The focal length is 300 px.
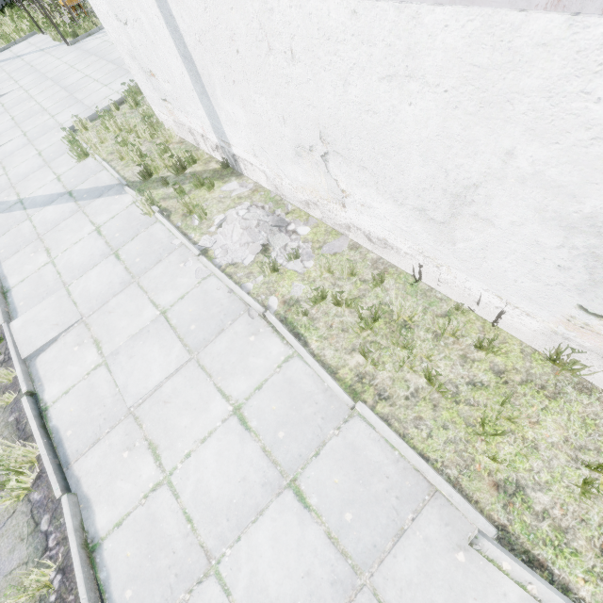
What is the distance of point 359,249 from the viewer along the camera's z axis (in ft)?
14.5

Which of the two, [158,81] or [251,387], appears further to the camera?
[158,81]

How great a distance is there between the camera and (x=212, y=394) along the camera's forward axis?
3.75m

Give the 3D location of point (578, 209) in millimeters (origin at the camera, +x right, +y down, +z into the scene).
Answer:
(1859, -618, 2027)

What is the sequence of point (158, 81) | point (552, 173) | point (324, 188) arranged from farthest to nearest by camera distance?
point (158, 81) > point (324, 188) > point (552, 173)

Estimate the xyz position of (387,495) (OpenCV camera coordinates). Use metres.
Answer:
(0.82, 1.84, 2.86)

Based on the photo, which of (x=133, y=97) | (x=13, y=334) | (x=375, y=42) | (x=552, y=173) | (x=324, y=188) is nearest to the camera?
(x=552, y=173)

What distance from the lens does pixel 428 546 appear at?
8.59 feet

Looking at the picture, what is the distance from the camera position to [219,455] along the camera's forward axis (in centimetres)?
336

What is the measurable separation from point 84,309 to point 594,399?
6789mm

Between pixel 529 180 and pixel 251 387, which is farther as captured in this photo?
pixel 251 387

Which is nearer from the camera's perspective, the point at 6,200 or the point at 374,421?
the point at 374,421

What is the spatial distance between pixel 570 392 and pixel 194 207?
19.4 ft

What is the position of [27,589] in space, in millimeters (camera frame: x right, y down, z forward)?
(-2647, 2784, 2916)

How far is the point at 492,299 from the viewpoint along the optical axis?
10.5 ft

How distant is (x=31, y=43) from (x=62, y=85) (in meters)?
8.98

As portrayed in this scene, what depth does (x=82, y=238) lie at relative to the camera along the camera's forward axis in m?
6.00

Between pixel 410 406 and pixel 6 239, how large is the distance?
28.4 ft

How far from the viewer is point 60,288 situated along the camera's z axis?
5.37m

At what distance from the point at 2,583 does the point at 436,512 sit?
450 centimetres

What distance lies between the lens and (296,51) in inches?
113

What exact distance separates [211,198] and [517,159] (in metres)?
5.02

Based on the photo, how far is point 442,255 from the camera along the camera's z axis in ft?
10.9
